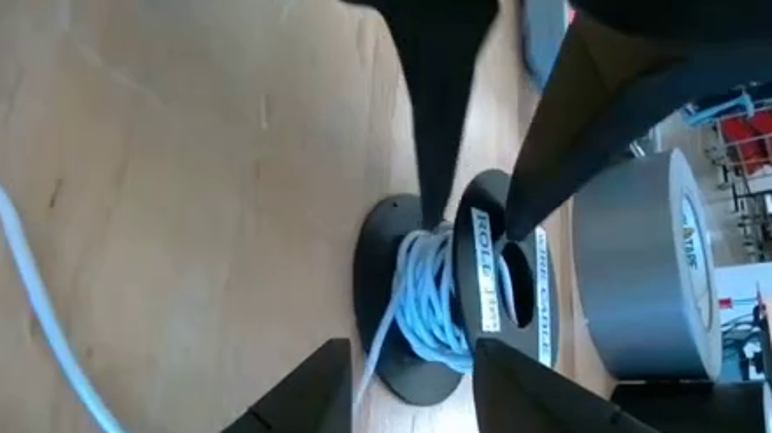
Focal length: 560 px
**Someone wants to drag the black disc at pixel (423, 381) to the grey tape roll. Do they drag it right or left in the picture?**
right

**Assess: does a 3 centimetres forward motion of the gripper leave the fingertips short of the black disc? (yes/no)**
Yes

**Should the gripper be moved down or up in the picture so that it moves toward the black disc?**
down

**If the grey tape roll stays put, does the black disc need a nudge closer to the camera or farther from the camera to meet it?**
farther

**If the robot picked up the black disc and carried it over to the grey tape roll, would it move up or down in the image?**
up

